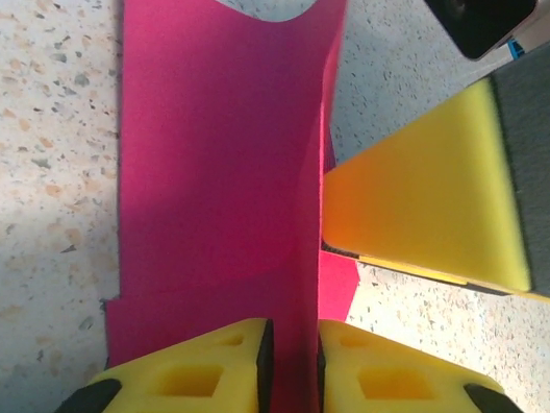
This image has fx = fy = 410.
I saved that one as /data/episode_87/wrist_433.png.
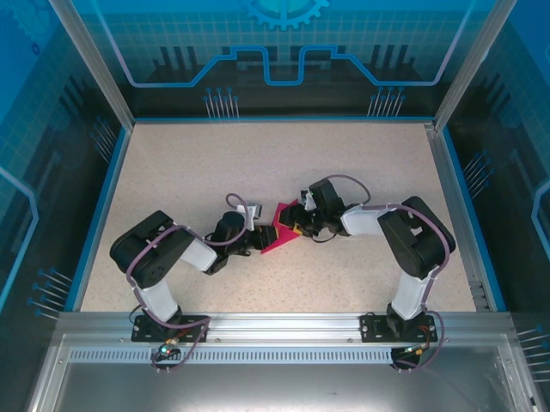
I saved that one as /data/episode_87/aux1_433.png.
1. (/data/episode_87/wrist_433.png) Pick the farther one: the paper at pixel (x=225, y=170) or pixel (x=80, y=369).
Comparing the paper at pixel (x=225, y=170) with pixel (x=80, y=369), the object at greater depth is the paper at pixel (x=225, y=170).
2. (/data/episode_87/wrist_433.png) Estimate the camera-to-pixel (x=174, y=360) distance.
The camera sees pixel (x=174, y=360) at a depth of 7.2 cm.
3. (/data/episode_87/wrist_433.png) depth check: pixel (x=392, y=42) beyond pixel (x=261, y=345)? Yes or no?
Yes
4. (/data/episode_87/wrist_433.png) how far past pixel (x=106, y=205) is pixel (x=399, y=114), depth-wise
Taking pixel (x=106, y=205) as the reference, pixel (x=399, y=114) is farther away by 12.8 cm.
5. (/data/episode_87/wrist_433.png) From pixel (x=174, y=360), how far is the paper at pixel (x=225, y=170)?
Pixel (x=174, y=360) and the paper at pixel (x=225, y=170) are 6.8 cm apart.
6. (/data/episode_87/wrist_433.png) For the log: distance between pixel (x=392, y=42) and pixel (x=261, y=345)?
The real-world distance between pixel (x=392, y=42) and pixel (x=261, y=345) is approximately 23.1 cm.
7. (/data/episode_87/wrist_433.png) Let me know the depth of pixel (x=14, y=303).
From the lens, pixel (x=14, y=303) is about 8.4 cm away.
